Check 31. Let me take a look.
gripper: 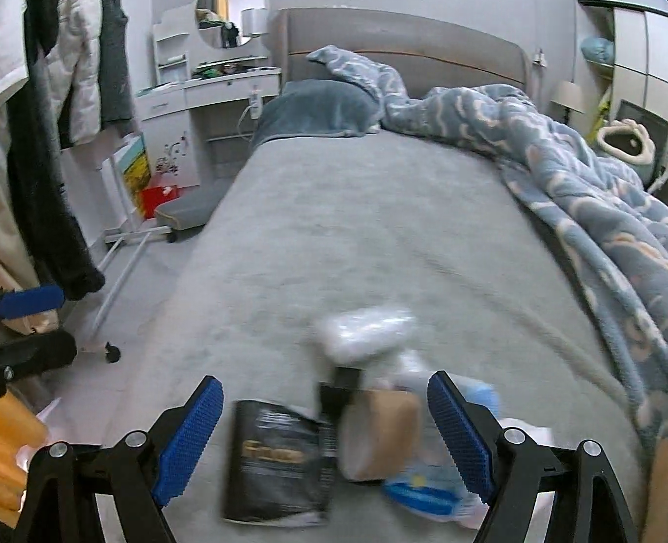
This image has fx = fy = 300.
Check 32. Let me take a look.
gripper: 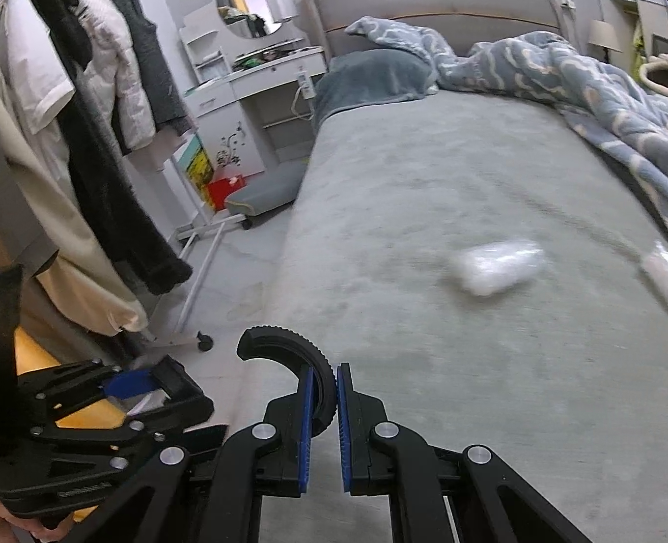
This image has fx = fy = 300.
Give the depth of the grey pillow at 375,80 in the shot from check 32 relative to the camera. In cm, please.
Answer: about 81.4 centimetres
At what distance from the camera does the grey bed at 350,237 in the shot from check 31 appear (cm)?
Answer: about 35.5 centimetres
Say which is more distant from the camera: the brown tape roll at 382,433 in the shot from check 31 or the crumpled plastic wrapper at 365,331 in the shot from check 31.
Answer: the crumpled plastic wrapper
